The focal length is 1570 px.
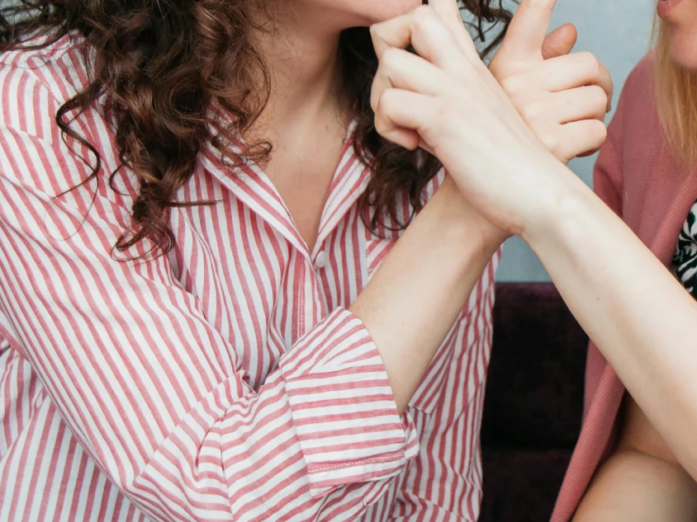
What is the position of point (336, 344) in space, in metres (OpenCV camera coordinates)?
(-0.01, 0.06, 1.19)

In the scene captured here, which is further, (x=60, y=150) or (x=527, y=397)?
(x=527, y=397)

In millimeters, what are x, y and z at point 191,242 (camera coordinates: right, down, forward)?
(-133, -17, 1363)

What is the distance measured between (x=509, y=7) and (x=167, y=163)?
0.71 metres

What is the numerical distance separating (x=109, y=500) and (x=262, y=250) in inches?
9.8

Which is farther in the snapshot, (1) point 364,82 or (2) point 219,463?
(1) point 364,82

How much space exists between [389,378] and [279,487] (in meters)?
0.11

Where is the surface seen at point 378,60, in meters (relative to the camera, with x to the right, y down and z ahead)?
(0.03, -0.19, 1.49)

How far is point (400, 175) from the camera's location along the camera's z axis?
1.48 metres

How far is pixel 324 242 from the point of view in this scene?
1440 mm

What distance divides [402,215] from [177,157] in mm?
253

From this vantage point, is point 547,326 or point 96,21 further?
point 547,326

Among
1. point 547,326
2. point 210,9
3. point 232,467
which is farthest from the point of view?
point 547,326

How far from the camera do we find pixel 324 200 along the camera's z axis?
4.87ft

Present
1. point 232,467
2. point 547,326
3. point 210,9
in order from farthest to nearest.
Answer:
point 547,326, point 210,9, point 232,467

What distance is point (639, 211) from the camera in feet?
5.03

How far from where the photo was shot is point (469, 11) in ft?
5.41

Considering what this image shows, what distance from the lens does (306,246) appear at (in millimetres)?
1436

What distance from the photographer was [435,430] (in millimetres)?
1499

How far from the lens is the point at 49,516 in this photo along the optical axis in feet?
4.50

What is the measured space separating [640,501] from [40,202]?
578mm

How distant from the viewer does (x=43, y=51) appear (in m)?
1.40

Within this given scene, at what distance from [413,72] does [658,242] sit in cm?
34
